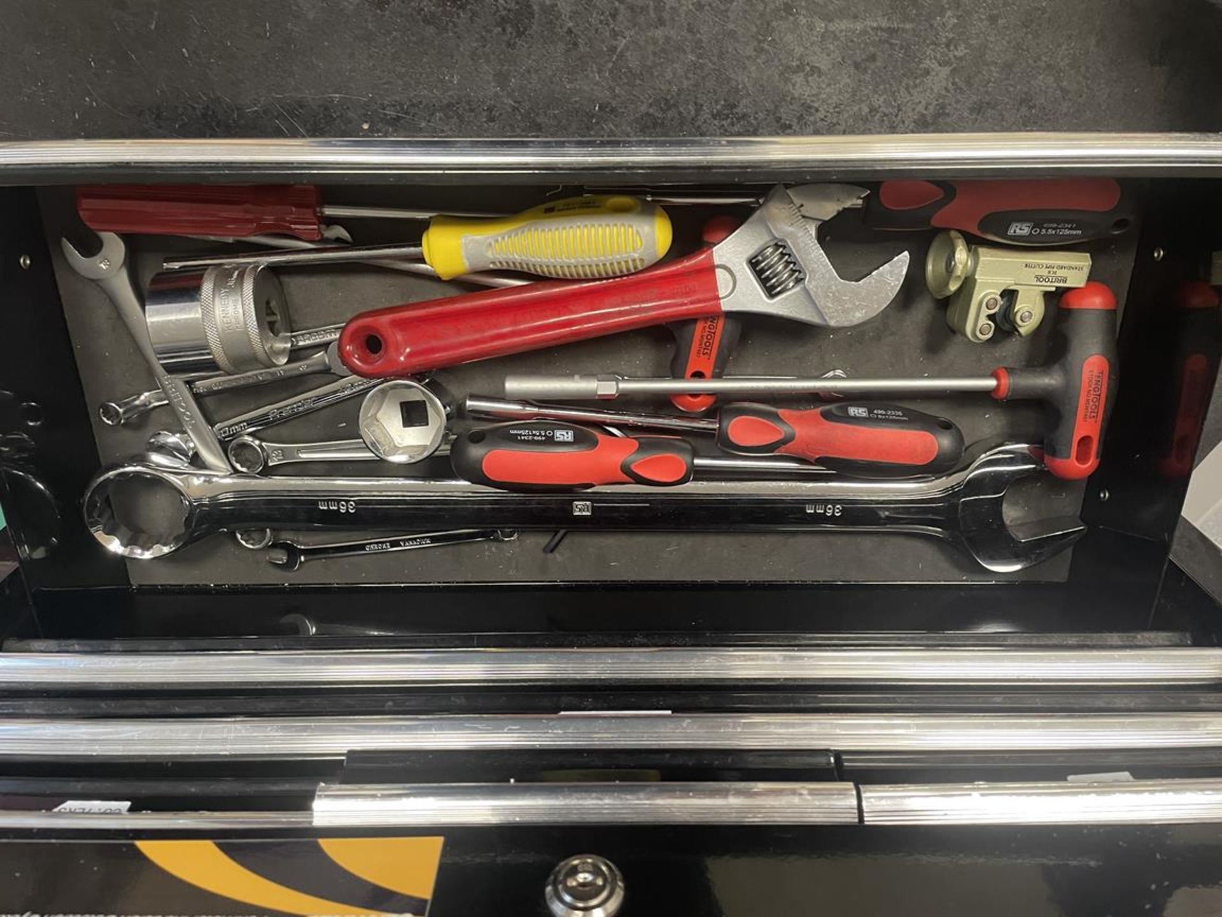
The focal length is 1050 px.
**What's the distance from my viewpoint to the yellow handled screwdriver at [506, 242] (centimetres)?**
approx. 43.8 centimetres

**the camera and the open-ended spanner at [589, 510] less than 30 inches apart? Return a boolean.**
true

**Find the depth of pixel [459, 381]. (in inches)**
approx. 20.3 inches

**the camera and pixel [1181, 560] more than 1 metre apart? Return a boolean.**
false

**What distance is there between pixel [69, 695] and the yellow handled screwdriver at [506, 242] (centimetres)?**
approx. 27.0 centimetres

